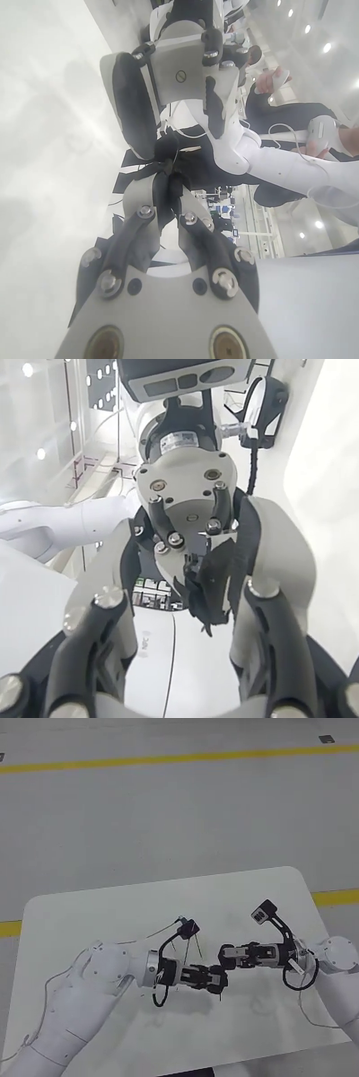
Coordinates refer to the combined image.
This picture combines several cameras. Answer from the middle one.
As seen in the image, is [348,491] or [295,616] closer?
[295,616]

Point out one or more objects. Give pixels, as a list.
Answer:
- zip tie [210, 590]

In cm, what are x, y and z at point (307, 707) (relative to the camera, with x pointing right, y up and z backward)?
(2.7, -3.6, -6.5)

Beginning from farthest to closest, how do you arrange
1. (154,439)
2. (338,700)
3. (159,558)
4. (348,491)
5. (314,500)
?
(314,500), (348,491), (154,439), (159,558), (338,700)

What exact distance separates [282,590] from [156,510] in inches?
4.76

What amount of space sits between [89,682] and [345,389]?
0.556 meters

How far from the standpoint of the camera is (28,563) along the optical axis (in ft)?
1.501

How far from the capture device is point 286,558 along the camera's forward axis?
0.093 metres

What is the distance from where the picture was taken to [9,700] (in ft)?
0.236

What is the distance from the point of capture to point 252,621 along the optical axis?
0.277 feet

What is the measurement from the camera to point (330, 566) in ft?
1.428

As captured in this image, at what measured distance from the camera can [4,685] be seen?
7.5 centimetres

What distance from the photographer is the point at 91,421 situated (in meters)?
7.353

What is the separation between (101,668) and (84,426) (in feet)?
27.149

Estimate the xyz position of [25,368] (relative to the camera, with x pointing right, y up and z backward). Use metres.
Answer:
(-3.015, 3.359, -5.598)

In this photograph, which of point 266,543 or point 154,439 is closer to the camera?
point 266,543

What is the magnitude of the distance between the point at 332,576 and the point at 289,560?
1.258 ft

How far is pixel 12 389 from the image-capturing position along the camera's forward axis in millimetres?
5468
